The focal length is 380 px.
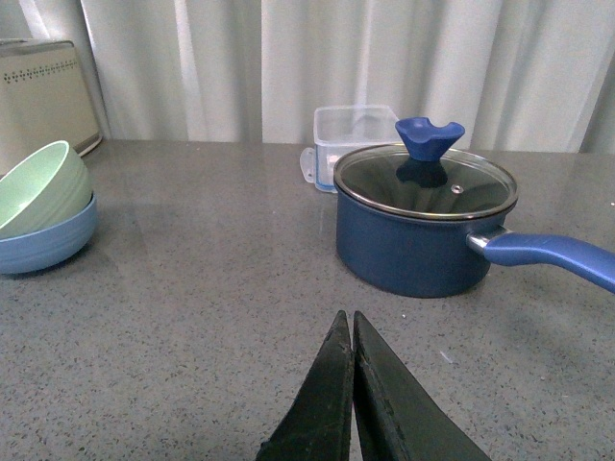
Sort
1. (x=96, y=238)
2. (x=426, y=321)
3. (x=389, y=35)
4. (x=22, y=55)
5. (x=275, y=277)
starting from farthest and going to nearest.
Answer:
(x=389, y=35)
(x=22, y=55)
(x=96, y=238)
(x=275, y=277)
(x=426, y=321)

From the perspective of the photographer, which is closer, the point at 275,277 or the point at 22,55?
the point at 275,277

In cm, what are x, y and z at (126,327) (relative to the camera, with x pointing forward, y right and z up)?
(31.5, -15.1, -7.6)

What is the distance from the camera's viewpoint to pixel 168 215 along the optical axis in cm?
48.6

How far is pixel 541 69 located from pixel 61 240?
0.748m

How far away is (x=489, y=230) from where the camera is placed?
0.311 metres

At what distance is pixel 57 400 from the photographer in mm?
256

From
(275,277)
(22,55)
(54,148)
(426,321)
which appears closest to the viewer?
(426,321)

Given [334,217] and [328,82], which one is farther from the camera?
[328,82]

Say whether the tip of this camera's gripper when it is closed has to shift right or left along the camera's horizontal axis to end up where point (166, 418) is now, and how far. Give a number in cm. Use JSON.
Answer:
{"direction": "left", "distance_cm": 9.9}

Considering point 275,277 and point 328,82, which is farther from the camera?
point 328,82

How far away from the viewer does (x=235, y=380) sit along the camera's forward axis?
27.0cm

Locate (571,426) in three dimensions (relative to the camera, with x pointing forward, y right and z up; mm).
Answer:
(242, 168, -122)

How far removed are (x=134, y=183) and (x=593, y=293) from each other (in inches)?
23.12

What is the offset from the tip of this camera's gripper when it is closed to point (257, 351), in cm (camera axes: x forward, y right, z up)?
(19.3, -4.7, -6.7)

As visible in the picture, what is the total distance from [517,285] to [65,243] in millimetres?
435

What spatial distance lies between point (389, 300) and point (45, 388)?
27.4cm

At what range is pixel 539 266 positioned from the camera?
39.0 cm

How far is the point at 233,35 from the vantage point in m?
0.656

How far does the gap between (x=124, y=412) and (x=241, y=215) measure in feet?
0.912

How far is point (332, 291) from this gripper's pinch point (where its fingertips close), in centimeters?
25.8

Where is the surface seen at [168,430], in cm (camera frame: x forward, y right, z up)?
(23.8, -8.7, -12.3)

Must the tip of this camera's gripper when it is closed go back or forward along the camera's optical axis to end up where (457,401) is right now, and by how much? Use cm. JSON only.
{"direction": "forward", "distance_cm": 15.6}

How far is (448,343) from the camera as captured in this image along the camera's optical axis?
0.301 metres

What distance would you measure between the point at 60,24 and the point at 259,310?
0.652m

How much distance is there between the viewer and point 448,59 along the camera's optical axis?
64.2 centimetres

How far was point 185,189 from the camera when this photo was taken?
0.556 meters
